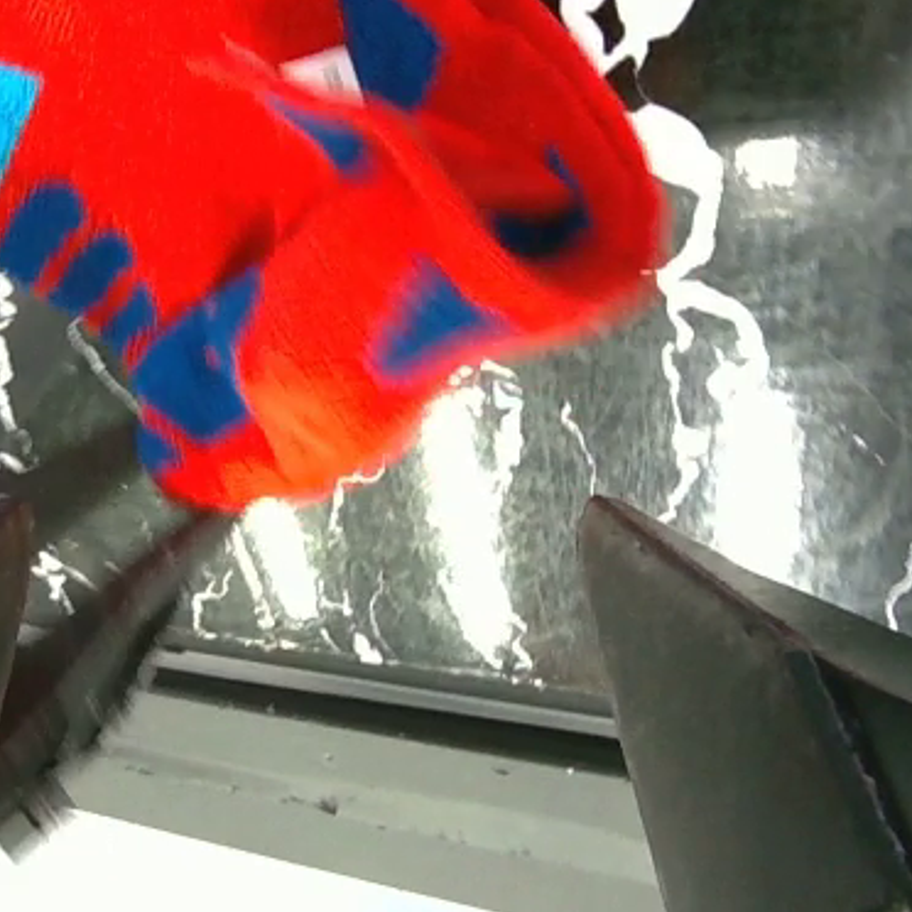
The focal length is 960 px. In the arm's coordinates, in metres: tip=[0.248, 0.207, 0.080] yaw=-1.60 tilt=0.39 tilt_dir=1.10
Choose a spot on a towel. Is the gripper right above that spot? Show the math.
Towel: pixel (160, 47)
Where the gripper would land: (377, 372)
Gap right in the image ≈ -0.053 m
Gap up in the image ≈ 0.044 m
Image right, in the arm's axes = (cos(yaw), sin(yaw)) = (cos(-1.60), sin(-1.60)) = (-0.029, -1.000)
Image up, in the arm's axes = (-sin(yaw), cos(yaw)) = (1.000, -0.029)
Move = gap right × image right + gap up × image up = -0.053 × (-0.029, -1.000) + 0.044 × (1.000, -0.029) = (0.046, 0.052) m
Target = tip + move = (0.248, 0.207) + (0.046, 0.052) = (0.294, 0.259) m
Distance to move = √(0.046² + 0.052²) = 0.069 m
Lined up (within 0.02 m)? 0.069 ≥ 0.02, so no
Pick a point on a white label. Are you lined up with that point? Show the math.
White label: pixel (329, 72)
Where the gripper would land: (377, 372)
Gap right in the image ≈ -0.017 m
Gap up in the image ≈ 0.046 m
Image right, in the arm's axes = (cos(yaw), sin(yaw)) = (cos(-1.60), sin(-1.60)) = (-0.029, -1.000)
Image up, in the arm's axes = (-sin(yaw), cos(yaw)) = (1.000, -0.029)
Move = gap right × image right + gap up × image up = -0.017 × (-0.029, -1.000) + 0.046 × (1.000, -0.029) = (0.046, 0.016) m
Target = tip + move = (0.248, 0.207) + (0.046, 0.016) = (0.294, 0.223) m
Distance to move = √(0.046² + 0.016²) = 0.049 m
Lined up (within 0.02 m)? 0.049 ≥ 0.02, so no
